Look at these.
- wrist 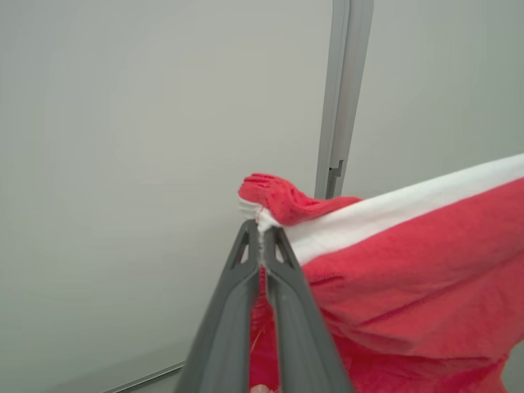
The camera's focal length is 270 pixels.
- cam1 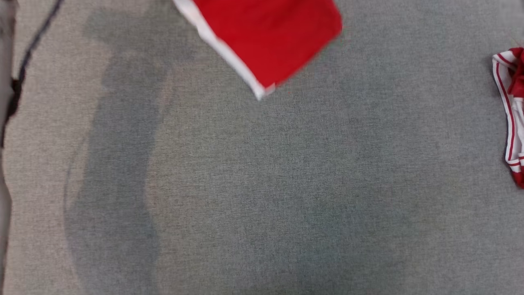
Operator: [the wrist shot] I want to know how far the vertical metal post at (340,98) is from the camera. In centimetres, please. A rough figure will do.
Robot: approx. 42 cm
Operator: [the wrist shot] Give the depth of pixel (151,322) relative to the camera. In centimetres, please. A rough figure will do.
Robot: approx. 49 cm
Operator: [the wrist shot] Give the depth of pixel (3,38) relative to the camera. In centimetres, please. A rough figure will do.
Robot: approx. 22 cm
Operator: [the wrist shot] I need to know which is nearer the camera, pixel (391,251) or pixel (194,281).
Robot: pixel (391,251)
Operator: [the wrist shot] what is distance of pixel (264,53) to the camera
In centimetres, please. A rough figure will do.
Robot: approx. 33 cm
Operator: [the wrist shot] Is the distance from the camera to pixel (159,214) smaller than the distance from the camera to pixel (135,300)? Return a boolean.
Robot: true
